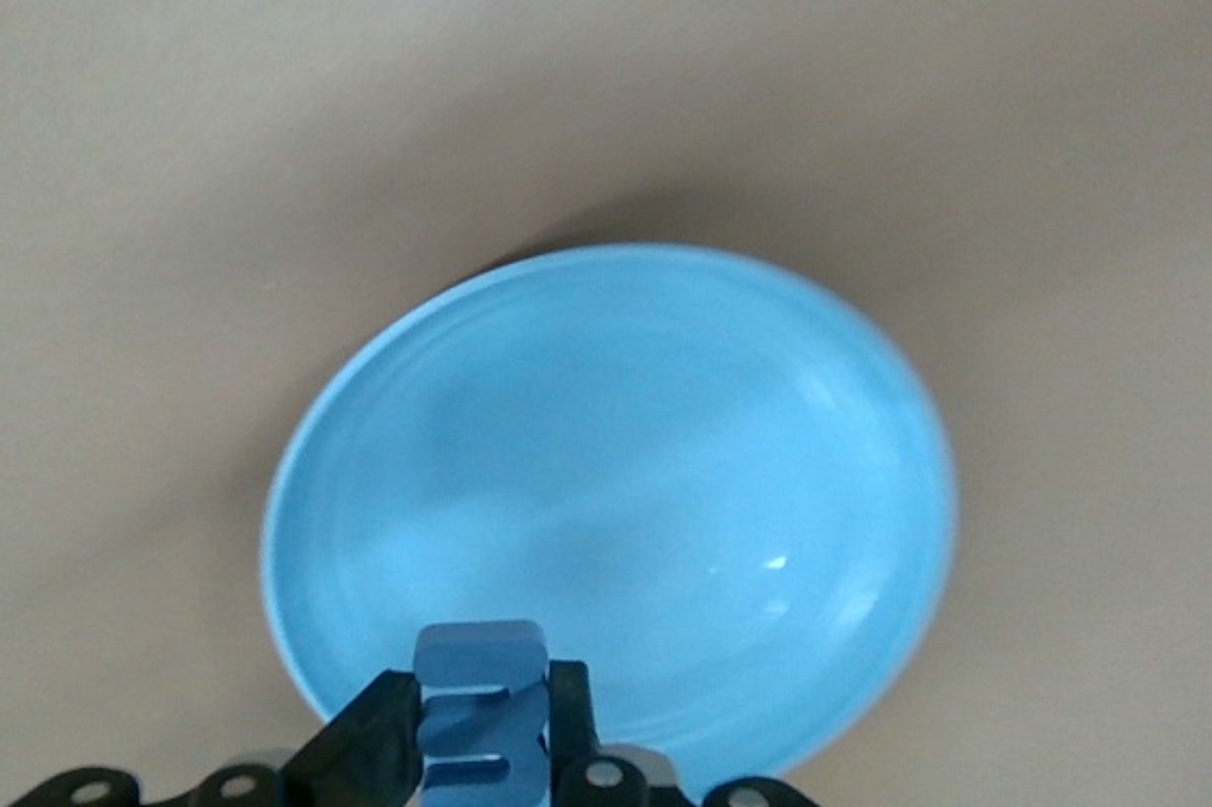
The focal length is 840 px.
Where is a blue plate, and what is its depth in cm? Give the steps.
Position in the image: (656, 453)
Endpoints: (296, 436), (945, 575)
Span in pixels = √((945 − 296)² + (575 − 436)²) = 664 px
Real span ≈ 19.1 cm
Distance from the camera = focal length × real span ÷ span in pixels = 840 × 19.1 ÷ 664 = 24.2 cm
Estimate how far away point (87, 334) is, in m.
0.228
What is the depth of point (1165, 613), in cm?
29.8
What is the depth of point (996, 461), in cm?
26.8
